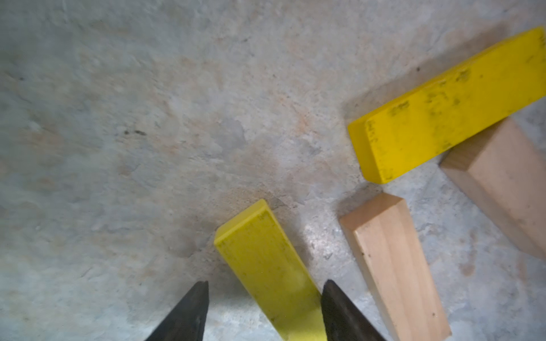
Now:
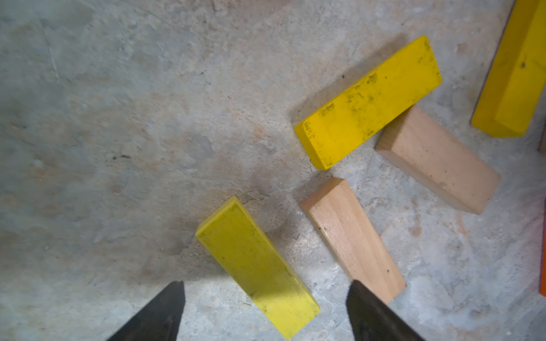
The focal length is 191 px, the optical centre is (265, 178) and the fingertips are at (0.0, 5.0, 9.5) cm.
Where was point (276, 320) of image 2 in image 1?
out of view
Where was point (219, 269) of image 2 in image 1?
[233, 281]
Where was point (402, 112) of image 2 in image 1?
[491, 125]
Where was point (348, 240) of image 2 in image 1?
[394, 273]
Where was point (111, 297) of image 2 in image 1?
[107, 295]
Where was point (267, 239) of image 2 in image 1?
[298, 258]
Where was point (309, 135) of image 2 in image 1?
[371, 138]
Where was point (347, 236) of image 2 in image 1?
[393, 268]
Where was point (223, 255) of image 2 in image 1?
[245, 271]
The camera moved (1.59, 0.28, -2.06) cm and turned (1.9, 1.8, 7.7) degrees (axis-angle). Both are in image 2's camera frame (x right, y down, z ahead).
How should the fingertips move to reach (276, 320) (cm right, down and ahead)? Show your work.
Match in image 1: out of view, so can't triangulate
Depth by eye ≈ 11.4 cm
Right of the camera ≈ 0.7 cm
Down from the camera ≈ 7.9 cm
From the fingertips = (right, down, depth) − fingertips = (0.7, 7.9, 11.4) − (0.0, 5.0, 9.5) = (0.7, 2.9, 1.9) cm
Between the fingers? no
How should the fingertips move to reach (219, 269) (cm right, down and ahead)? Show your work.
Match in image 1: (233, 281)
Lens distortion: small
Without the rotation = (233, 281) rotated by (-1.9, -1.8, -7.7) degrees = (241, 294)
Parallax in y = 294 − 269 = 25 px
Pixels from centre = 294 − 178 = 116 px
Depth = (focal length × move down − pixels from centre × move ahead) / parallax = (191 × 0.28 − 116 × (-2.06)) / 25 = (53.48 − (-238.96)) / 25 = 292.44 / 25 = 11.7 cm
Right of the camera ≈ -2.8 cm
Down from the camera ≈ 5.2 cm
From the fingertips = (right, down, depth) − fingertips = (-2.8, 5.2, 11.7) − (0.0, 5.0, 9.5) = (-2.8, 0.2, 2.2) cm
Between the fingers? no
